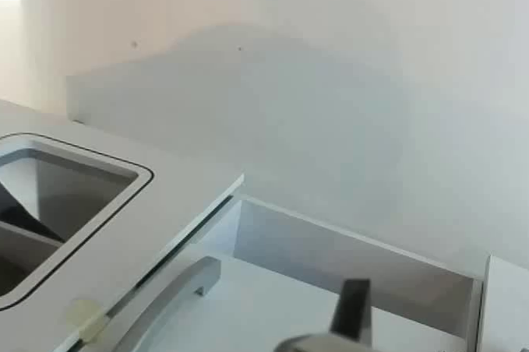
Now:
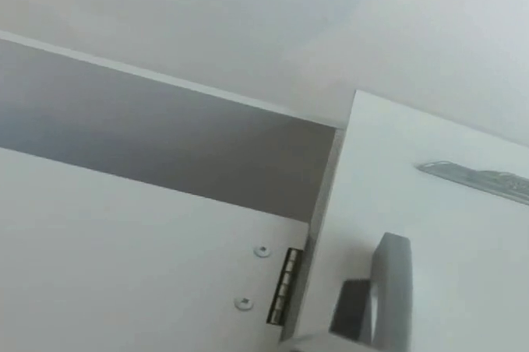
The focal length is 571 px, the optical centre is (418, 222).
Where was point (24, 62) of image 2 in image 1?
[283, 224]
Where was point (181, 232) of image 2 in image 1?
[399, 337]
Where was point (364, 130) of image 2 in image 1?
[497, 282]
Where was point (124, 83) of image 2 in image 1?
[341, 240]
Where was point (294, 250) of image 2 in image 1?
out of view
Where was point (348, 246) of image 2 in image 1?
out of view
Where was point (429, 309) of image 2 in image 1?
out of view
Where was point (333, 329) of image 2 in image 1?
on the gripper
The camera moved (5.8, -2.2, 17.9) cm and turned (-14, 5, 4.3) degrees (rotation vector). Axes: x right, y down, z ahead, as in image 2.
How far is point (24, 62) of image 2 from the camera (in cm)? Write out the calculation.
Same point in image 1: (283, 224)
Lens distortion: small
With the camera's turn undone = (283, 224) rotated by (14, -5, -4.3) degrees = (219, 93)
Shift in x = 219 − 24 = 195 px
Pixels from centre = 219 − 418 = -199 px
Depth = (focal length × move right − pixels from centre × move ahead) ÷ shift = (571 × 5.8 − (-199) × 17.9) ÷ 195 = (3311.8 − (-3562.1)) ÷ 195 = 6873.9 ÷ 195 = 35.3 cm
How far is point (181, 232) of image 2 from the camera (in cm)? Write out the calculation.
Same point in image 1: (399, 337)
Lens distortion: small
With the camera's turn undone = (399, 337) rotated by (14, -5, -4.3) degrees = (353, 199)
Shift in x = 353 − 181 = 172 px
Pixels from centre = 353 − 418 = -65 px
Depth = (focal length × move right − pixels from centre × move ahead) ÷ shift = (571 × 5.8 − (-65) × 17.9) ÷ 172 = (3311.8 − (-1163.5)) ÷ 172 = 4475.3 ÷ 172 = 26.0 cm
